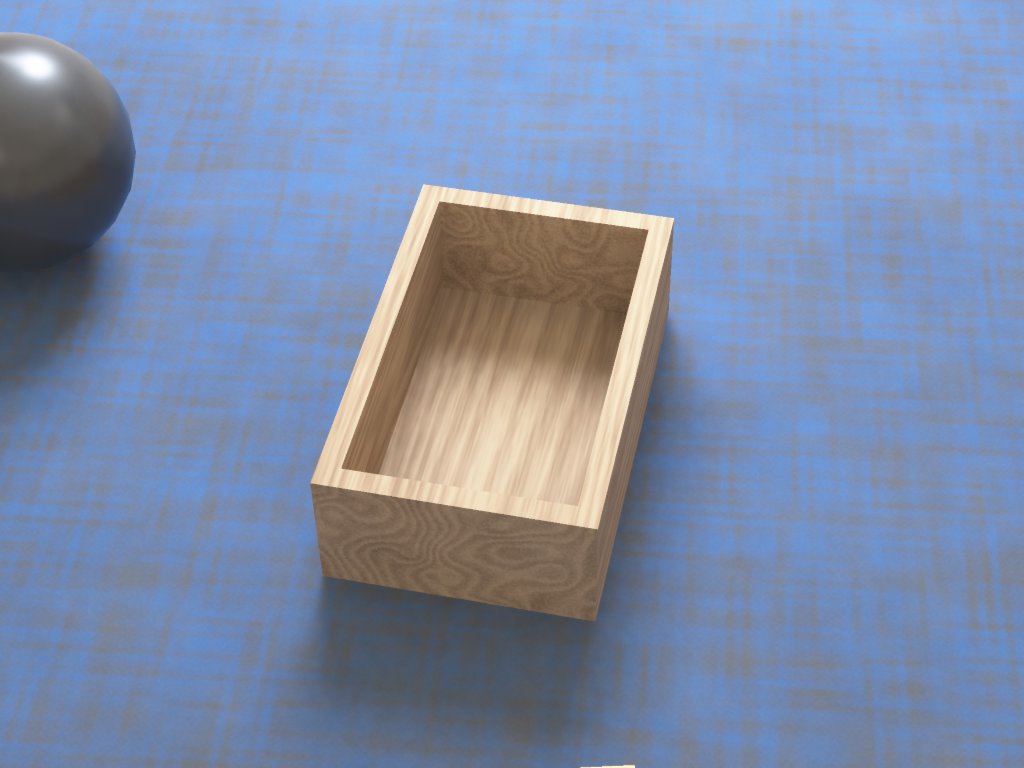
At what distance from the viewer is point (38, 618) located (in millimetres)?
495

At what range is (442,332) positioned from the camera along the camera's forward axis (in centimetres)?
55.7

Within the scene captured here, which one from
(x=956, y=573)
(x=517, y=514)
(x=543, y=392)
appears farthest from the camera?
(x=543, y=392)

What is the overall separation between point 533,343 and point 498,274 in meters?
0.023

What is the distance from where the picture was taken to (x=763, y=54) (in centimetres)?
64.6

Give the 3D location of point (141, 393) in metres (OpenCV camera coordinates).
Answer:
(-0.101, 0.003, 0.547)

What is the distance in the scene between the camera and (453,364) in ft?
1.799

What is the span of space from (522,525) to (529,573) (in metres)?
0.018

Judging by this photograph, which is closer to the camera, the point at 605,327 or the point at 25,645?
the point at 25,645

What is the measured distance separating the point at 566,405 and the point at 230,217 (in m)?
0.126

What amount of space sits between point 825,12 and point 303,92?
6.82 inches

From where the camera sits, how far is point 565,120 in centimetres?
62.5

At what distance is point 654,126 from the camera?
622 mm

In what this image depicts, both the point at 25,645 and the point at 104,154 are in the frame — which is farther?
the point at 104,154

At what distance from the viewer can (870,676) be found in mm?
480

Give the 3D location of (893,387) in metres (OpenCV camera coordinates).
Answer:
(0.103, 0.001, 0.544)

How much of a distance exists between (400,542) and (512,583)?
1.14 inches

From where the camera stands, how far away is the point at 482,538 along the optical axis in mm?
478

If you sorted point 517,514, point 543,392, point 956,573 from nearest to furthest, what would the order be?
point 517,514
point 956,573
point 543,392

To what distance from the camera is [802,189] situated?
1.971 ft

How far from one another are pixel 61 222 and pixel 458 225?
108 millimetres

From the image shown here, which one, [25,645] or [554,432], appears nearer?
[25,645]

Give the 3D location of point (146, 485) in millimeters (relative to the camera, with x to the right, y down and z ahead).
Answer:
(-95, 26, 524)
